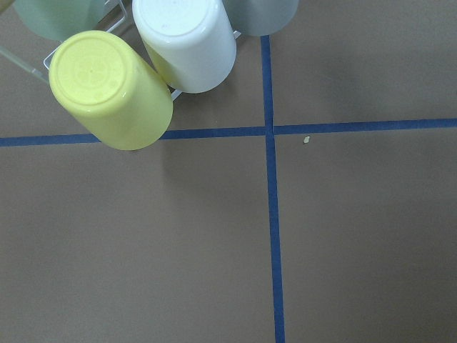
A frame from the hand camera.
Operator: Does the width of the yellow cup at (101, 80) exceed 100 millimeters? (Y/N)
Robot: N.
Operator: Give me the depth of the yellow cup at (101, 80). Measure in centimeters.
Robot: ~20.6 centimeters.
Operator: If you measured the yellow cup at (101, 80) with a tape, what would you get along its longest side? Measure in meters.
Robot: ~0.097 meters.
